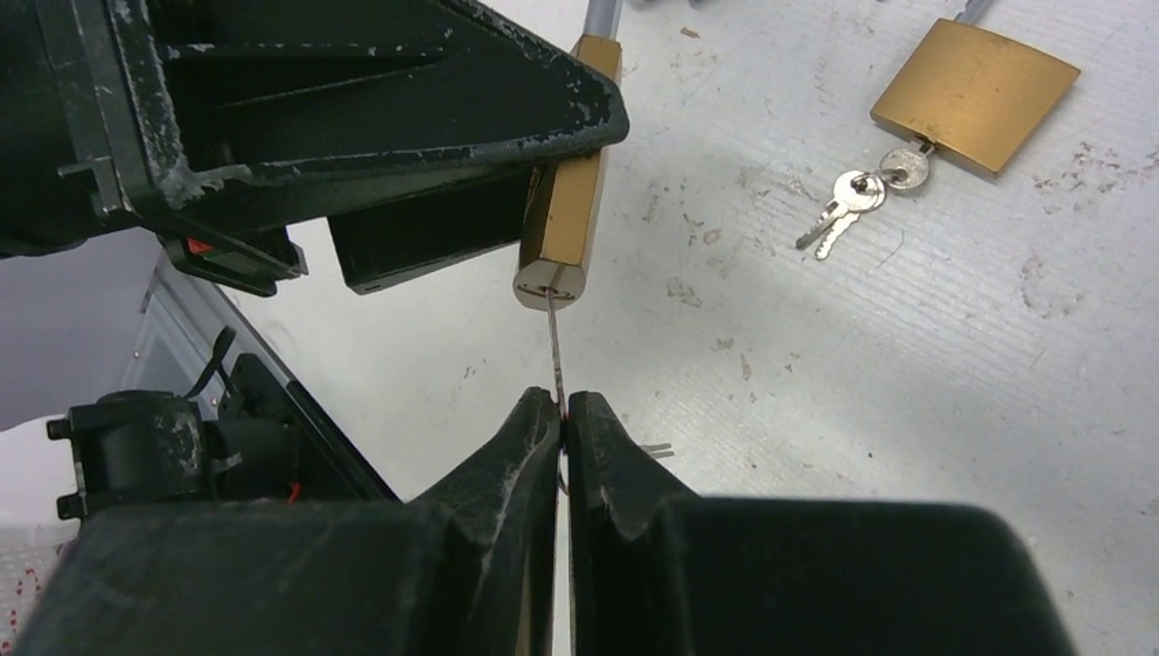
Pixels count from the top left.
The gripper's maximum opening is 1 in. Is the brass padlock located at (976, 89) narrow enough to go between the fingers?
No.

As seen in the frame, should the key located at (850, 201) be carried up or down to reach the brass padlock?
Up.

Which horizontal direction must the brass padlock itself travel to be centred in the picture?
Left.

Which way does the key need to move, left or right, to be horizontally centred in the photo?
Left.

